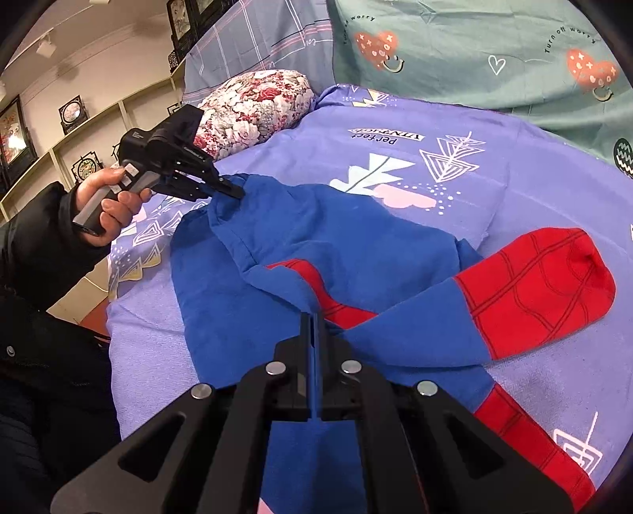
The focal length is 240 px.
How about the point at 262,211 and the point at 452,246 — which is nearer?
the point at 452,246

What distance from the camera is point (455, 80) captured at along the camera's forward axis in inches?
15.81

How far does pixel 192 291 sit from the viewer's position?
0.220 m

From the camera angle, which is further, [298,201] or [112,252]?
[112,252]

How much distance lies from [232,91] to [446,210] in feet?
2.611

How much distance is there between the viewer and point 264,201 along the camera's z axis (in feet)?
0.962

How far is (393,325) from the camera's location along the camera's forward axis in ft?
0.438

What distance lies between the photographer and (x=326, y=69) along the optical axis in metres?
0.595

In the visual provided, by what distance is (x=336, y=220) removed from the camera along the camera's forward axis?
0.242 m

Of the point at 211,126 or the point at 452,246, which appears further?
the point at 211,126

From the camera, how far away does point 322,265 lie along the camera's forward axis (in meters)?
0.195

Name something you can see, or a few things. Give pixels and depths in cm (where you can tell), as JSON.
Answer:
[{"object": "purple printed bedsheet", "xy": [534, 190]}, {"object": "floral pillow", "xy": [253, 107], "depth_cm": 59.2}, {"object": "green heart-print duvet", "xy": [475, 51]}]

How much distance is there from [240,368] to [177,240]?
0.226 metres

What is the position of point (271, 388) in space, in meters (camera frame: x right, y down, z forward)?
(-0.014, 0.042, 0.070)

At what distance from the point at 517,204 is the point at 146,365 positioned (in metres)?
0.455

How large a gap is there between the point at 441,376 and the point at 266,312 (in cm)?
13.3

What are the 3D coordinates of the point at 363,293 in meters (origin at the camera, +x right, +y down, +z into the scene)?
(0.037, 0.026, 0.179)

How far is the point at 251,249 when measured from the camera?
236mm
